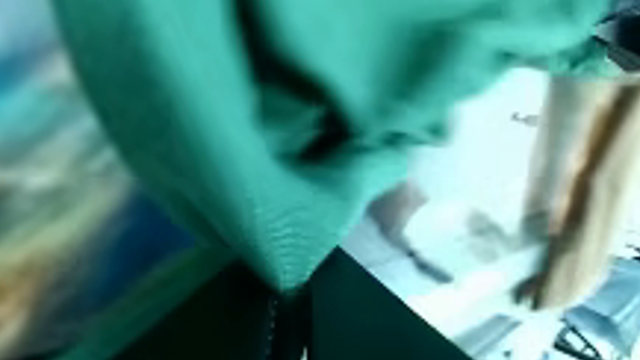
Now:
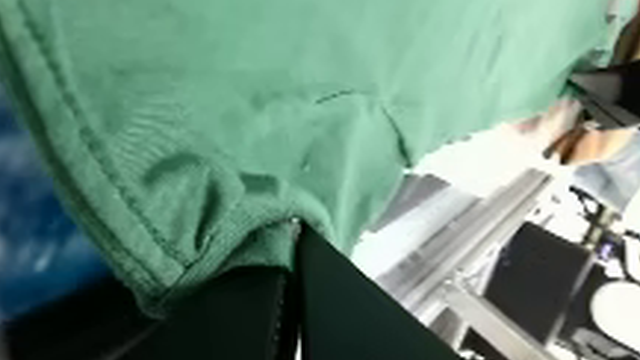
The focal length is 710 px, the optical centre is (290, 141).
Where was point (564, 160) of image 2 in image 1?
[536, 306]
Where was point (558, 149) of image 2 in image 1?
[529, 294]
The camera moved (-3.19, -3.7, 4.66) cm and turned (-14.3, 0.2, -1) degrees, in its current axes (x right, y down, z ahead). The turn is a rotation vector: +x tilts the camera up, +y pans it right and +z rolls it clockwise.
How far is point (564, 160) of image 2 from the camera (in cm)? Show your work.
Same point in image 1: (536, 306)
Lens distortion: small
With the camera's turn undone = (536, 306) rotated by (14.3, -0.2, 1) degrees = (525, 130)
Parallax in x = 525 - 564 = -39 px
Pixels from centre = 525 - 290 = 235 px
Depth = (focal length * move right - pixels from centre * move ahead) / parallax = (710 * (-3.19) - 235 * 4.66) / (-39) = (-2264.9 - 1095.1) / (-39) = -3360 / (-39) = 86.2 cm
